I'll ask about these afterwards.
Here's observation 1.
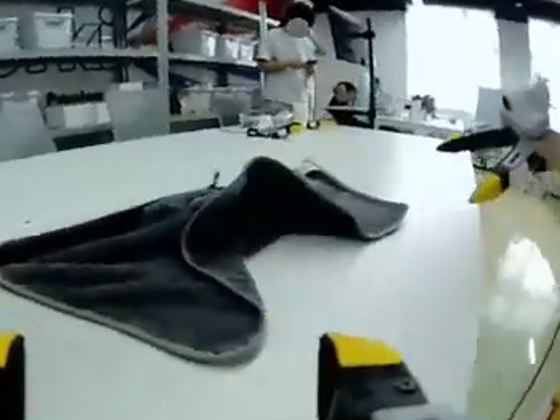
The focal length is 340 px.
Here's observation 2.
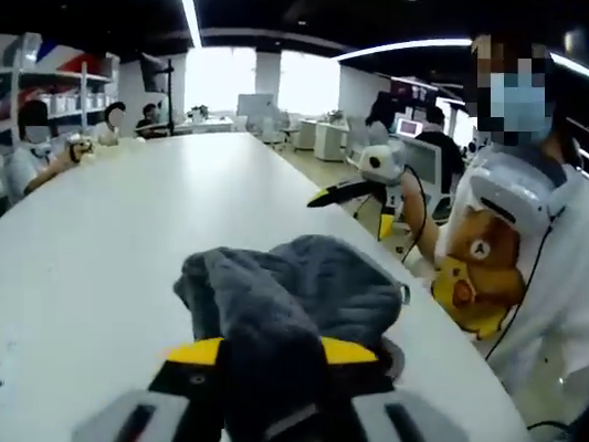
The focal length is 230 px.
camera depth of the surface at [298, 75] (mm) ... 5476
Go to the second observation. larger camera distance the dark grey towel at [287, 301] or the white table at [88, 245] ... white table
